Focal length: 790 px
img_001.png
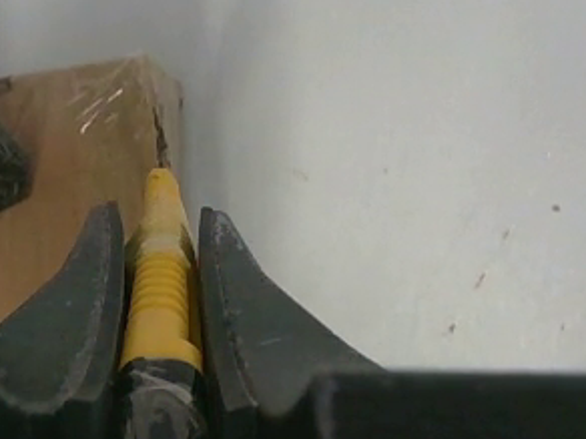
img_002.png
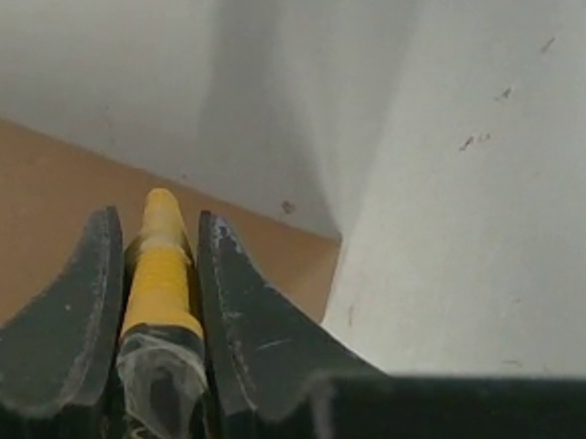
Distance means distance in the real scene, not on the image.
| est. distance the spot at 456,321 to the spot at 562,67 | 7.9 centimeters |
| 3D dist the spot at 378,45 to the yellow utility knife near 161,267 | 12.2 centimeters |
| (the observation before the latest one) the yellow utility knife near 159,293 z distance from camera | 10.9 centimeters |
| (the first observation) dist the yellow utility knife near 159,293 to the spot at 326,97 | 13.6 centimeters |
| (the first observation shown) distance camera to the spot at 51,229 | 20.7 centimeters |
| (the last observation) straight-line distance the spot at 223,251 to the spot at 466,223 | 12.2 centimeters |
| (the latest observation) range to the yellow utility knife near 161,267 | 11.4 centimeters |
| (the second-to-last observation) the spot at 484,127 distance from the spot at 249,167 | 6.7 centimeters |
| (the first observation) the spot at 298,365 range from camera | 8.0 centimeters |
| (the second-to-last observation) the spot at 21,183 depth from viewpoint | 20.3 centimeters |
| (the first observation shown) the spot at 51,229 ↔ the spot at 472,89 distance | 12.5 centimeters |
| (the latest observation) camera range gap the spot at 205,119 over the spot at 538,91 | 4.1 centimeters |
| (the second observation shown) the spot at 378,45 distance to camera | 21.5 centimeters |
